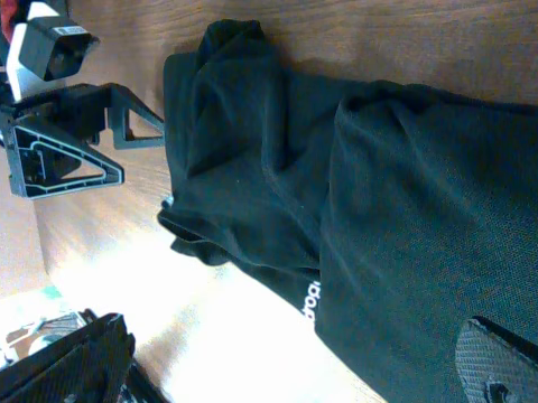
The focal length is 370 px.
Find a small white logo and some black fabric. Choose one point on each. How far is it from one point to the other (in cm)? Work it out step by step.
Small white logo: at (313, 291), depth ≈ 24.5 cm
Black fabric: at (439, 202), depth ≈ 15.7 cm
Offset in the image plane ≈ 7.9 cm
Depth offset = 24.5 − 15.7 = 8.8 cm
Distance = √(offset in the image plane² + depth offset²) = √(7.9² + 8.8²) = 11.8 cm
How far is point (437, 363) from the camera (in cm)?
17.7
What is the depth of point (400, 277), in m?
0.17
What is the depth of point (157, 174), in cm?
41.9
